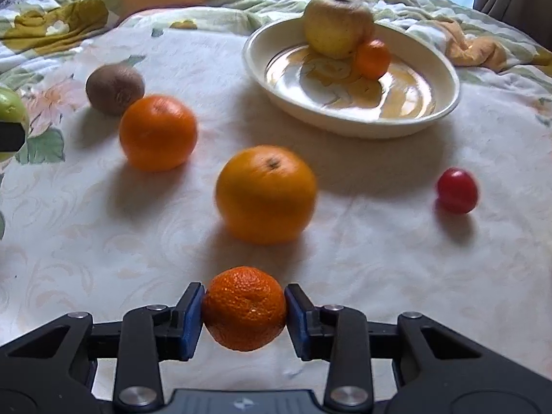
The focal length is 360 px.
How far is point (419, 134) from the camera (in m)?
0.27
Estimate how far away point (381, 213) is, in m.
0.22
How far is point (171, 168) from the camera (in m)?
0.25
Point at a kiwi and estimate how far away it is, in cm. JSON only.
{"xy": [114, 87], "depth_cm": 27.6}
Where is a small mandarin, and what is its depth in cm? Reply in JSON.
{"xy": [244, 314], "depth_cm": 11.9}
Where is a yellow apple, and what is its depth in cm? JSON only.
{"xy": [337, 26], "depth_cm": 29.0}
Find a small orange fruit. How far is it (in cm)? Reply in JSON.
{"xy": [373, 58], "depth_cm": 28.8}
